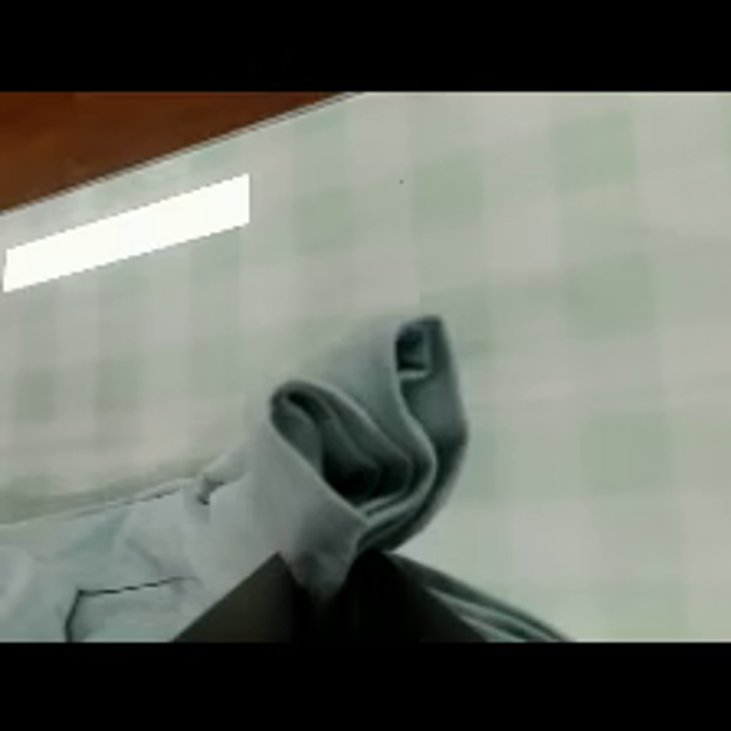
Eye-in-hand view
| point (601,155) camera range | 38.7 cm |
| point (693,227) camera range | 36.4 cm |
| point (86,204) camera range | 53.6 cm |
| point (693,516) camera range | 33.6 cm |
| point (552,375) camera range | 37.6 cm |
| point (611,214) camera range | 38.1 cm |
